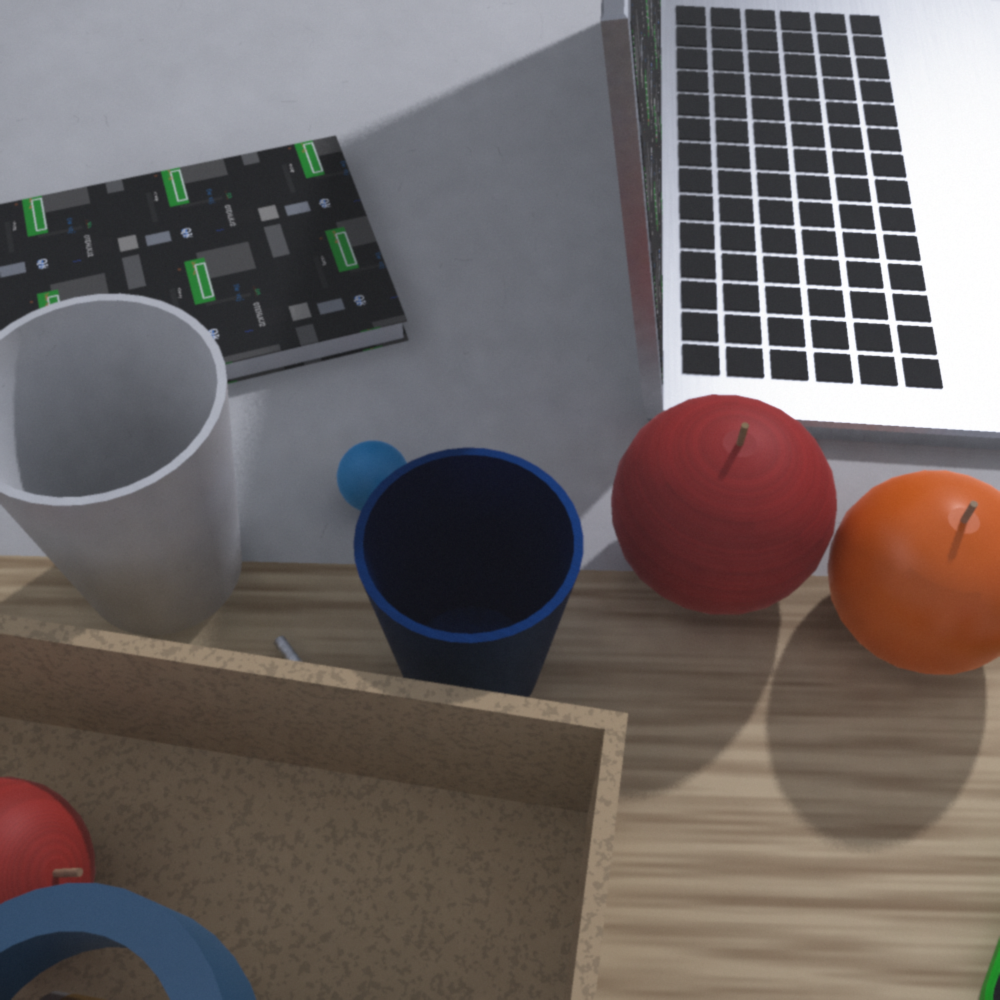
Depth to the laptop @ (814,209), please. 57.6 cm
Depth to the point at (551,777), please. 39.7 cm
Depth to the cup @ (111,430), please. 45.1 cm
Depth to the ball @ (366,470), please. 47.0 cm
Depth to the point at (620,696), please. 44.6 cm
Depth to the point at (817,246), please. 56.2 cm
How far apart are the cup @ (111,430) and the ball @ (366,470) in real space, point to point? 9.6 cm
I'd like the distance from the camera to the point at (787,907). 40.4 cm
